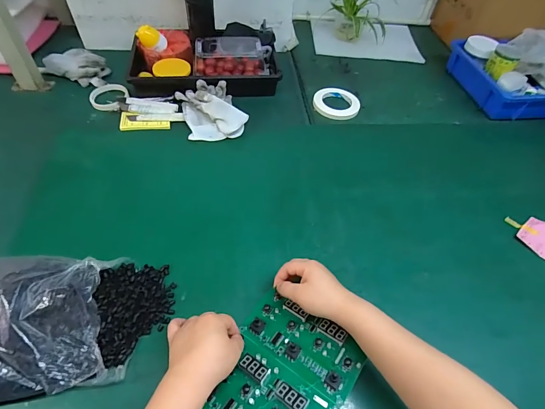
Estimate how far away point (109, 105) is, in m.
0.773
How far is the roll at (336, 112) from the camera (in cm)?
82.9
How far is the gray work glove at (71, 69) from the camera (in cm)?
83.2
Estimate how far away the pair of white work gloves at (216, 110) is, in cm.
75.5
